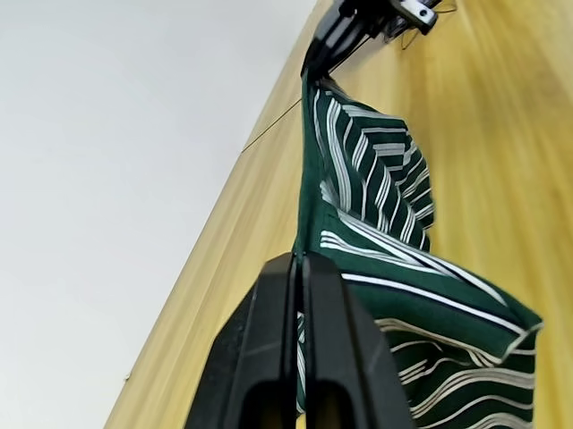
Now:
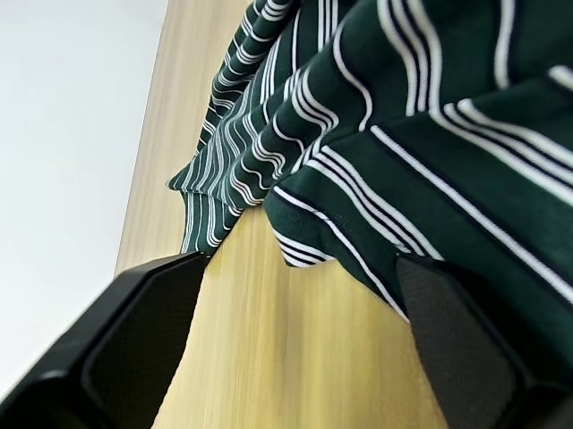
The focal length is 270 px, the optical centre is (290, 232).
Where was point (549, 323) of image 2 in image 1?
on the gripper
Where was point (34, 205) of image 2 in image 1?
[100, 303]
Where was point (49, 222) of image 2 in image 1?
[105, 322]
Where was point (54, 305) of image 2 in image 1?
[78, 411]
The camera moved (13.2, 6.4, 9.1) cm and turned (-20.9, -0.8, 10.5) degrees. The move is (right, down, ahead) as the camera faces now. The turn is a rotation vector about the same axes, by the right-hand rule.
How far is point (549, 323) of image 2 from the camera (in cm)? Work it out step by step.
Match in image 1: it moves with the camera, so can't triangulate
Depth ~ 6.0 cm
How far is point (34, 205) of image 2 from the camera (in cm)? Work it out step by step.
Match in image 1: (100, 303)
Lens distortion: small
Corrected for the turn = (100, 303) rotated by (20.9, 0.8, -10.5) degrees = (121, 234)
Disparity in x = 121 - 34 = 87 px
Pixels from centre = 121 - 290 = -169 px
Depth = (focal length * move right - pixels from centre * move ahead) / disparity = (270 * 13.2 - (-169) * 9.1) / 87 = (3564 - (-1537.9)) / 87 = 5101.9 / 87 = 58.6 cm
